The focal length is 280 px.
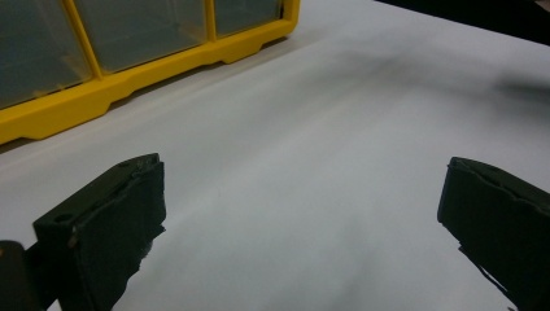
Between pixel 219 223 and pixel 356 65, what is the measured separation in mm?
266

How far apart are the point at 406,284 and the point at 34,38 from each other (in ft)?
0.910

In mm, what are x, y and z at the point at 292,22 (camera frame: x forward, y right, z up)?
(367, 25, 174)

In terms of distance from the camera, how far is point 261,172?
0.657 ft

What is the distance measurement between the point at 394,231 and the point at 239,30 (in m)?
0.267

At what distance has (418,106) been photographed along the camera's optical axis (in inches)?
11.12

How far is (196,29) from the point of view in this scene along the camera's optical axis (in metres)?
0.279

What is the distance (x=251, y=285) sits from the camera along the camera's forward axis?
142mm

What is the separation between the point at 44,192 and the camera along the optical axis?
174 mm

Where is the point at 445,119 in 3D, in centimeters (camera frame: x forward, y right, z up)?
(26.9, 16.6, 3.4)

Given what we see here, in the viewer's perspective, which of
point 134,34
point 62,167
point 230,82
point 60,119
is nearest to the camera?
point 62,167

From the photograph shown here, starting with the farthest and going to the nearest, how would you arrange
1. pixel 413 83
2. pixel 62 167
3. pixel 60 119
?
pixel 413 83 > pixel 60 119 > pixel 62 167

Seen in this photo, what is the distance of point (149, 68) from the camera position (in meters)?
0.251

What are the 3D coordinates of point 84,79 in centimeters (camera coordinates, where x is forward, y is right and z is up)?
(22.2, -15.0, 6.0)

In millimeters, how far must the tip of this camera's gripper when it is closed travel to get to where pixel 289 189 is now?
80

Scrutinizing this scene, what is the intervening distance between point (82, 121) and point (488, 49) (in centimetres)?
52.0

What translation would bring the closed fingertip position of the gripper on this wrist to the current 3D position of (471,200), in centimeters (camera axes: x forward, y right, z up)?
(-4.3, 3.9, -0.5)

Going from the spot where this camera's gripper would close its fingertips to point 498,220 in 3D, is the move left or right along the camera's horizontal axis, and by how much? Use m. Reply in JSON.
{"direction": "right", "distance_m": 0.041}

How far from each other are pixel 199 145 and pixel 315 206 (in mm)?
100

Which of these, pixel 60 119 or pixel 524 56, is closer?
pixel 60 119

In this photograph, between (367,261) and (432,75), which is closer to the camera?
(367,261)

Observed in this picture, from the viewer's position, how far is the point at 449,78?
1.097 ft

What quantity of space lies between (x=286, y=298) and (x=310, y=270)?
20 millimetres

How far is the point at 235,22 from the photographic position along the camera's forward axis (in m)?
0.312

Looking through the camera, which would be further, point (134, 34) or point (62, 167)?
point (134, 34)

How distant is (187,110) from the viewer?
247 millimetres

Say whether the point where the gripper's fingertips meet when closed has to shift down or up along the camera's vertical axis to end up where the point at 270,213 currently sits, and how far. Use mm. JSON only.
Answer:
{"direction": "down", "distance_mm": 30}
